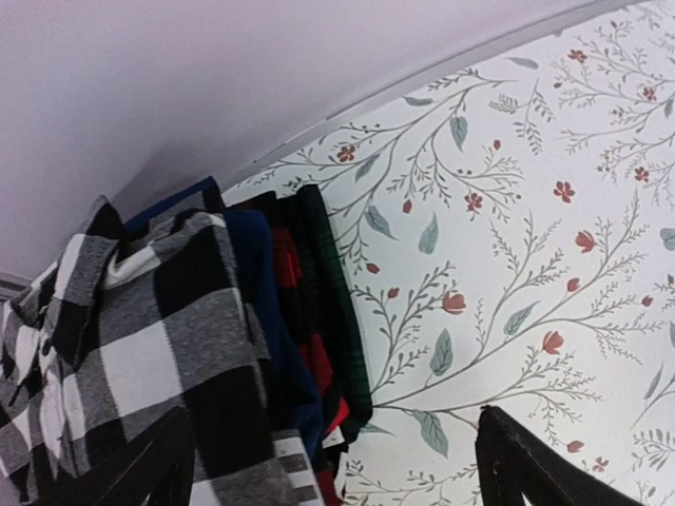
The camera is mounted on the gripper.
Query: Which of point [553, 215] and point [44, 370] is at the greater distance from the camera?
Result: point [553, 215]
Query: Please verify whether the lens is less than 40 cm from point [608, 142]. (Y/N)
Result: Y
Query: Is point [604, 67] at a shallower depth than point [82, 240]? (Y/N)
Result: N
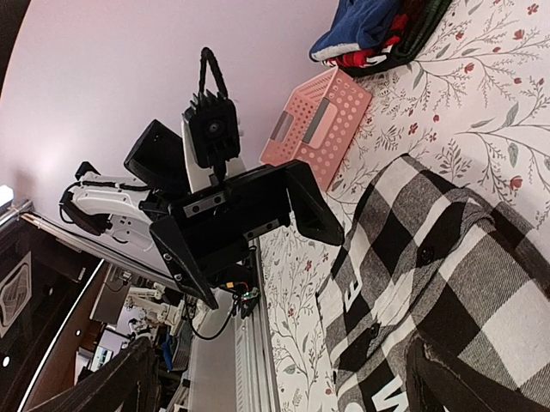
Query: Which of point [379, 374] and point [35, 136] is at the greater distance from the camera?
Result: point [35, 136]
Query: Please verify whether the lens is less than 60 cm from point [152, 194]. (Y/N)
Result: Y
Query: Is point [455, 207] at a shallower depth than point [328, 319]? (Y/N)
Result: Y
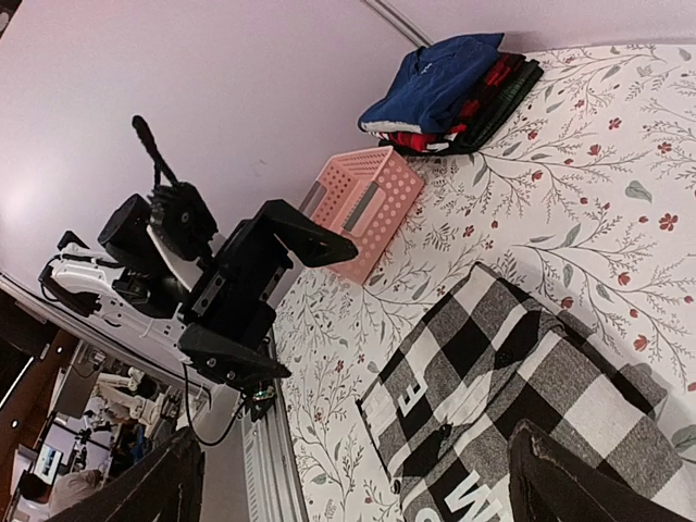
Query: Which of point [314, 421] and point [554, 149] is at the greater distance from the camera?
Result: point [314, 421]
Query: Please verify whether the lens is less than 4 cm from point [518, 444]. (Y/N)
Result: N
Query: Is point [657, 328] at a shallower depth than point [224, 140]? (Y/N)
Result: Y
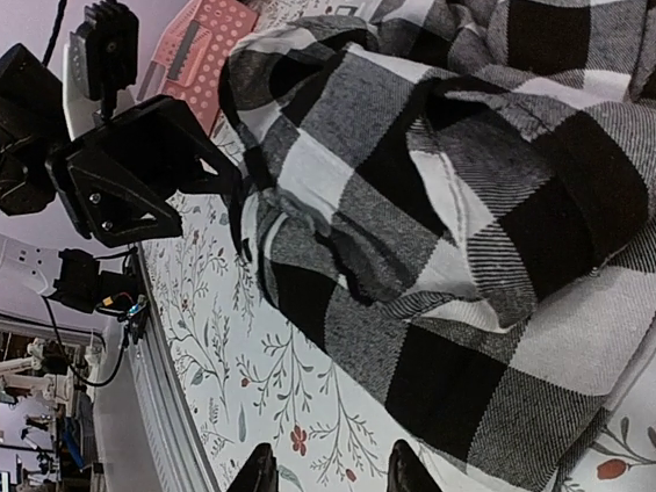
Query: Which of point [182, 275] and point [613, 80] is at the greater distance from the camera?
Result: point [182, 275]
Query: Please verify whether the lens is less than 8 cm from point [391, 69]. (Y/N)
Result: N
Query: Is point [626, 391] at a shallower depth than point [309, 210]? (Y/N)
Result: Y
